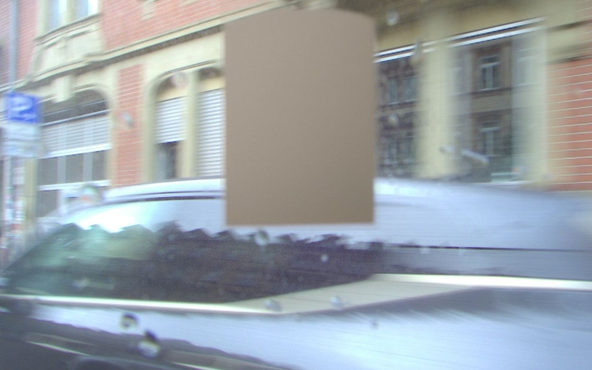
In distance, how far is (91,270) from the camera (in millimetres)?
3307

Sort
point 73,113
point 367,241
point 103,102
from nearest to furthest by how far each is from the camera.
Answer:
point 367,241, point 103,102, point 73,113

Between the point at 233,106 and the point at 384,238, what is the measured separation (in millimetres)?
6048

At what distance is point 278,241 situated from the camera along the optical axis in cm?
167

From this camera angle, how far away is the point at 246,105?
687 cm

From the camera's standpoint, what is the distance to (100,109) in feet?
33.1

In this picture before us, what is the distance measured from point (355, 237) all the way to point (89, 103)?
9.29 metres

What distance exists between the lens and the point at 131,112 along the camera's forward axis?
838 centimetres

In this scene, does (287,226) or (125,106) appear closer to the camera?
(287,226)

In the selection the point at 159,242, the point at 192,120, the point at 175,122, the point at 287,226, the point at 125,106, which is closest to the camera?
the point at 287,226

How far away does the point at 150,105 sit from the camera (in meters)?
8.17

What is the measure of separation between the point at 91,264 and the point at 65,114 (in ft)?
27.6

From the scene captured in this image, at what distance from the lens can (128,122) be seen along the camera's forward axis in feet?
27.7

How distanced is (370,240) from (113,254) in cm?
263

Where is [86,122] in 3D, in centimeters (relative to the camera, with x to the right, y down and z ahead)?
(-432, -122, 965)

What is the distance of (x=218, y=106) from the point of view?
294 inches

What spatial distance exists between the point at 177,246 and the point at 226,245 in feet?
0.98

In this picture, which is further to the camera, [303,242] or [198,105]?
[198,105]

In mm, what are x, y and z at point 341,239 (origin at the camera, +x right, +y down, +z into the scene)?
(158, 181, 1569)

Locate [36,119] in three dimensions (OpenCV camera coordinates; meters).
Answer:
(-3.87, -0.93, 6.98)

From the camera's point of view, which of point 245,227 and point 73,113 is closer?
point 245,227

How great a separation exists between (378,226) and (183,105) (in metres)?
6.93

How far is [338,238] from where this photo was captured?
61.5 inches
